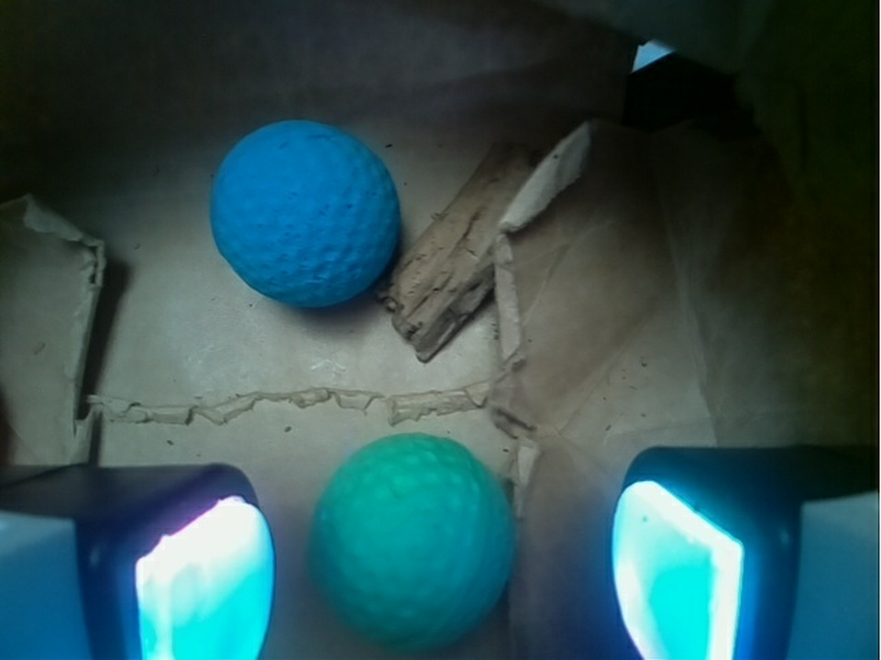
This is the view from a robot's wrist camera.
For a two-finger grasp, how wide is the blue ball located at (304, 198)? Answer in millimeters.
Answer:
38 mm
